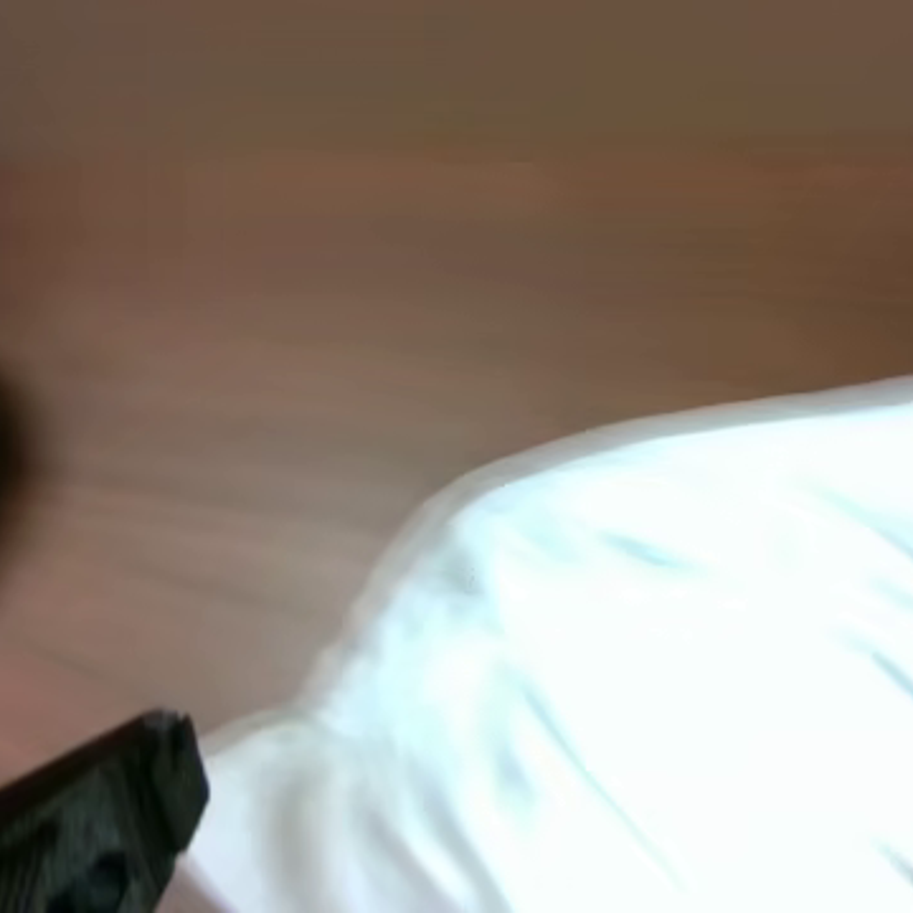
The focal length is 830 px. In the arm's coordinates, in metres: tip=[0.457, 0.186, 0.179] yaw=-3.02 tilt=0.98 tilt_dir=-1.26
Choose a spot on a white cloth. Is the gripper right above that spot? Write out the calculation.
White cloth: pixel (696, 622)
Spot straight below the gripper: (743, 868)
Error right in the picture ≈ -0.009 m
Error up in the picture ≈ 0.080 m
Picture right, in the arm's axes = (cos(yaw), sin(yaw)) = (cos(-3.02), sin(-3.02)) = (-0.993, -0.121)
Picture up, in the arm's axes = (-sin(yaw), cos(yaw)) = (0.121, -0.993)
Move = error right × picture right + error up × picture up = -0.009 × (-0.993, -0.121) + 0.080 × (0.121, -0.993) = (0.019, -0.078) m
Goal = tip + move = (0.457, 0.186) + (0.019, -0.078) = (0.476, 0.108) m
Distance to move = √(0.019² + (-0.078)²) = 0.080 m
Lined up (within 0.02 m)? 0.080 ≥ 0.02, so no
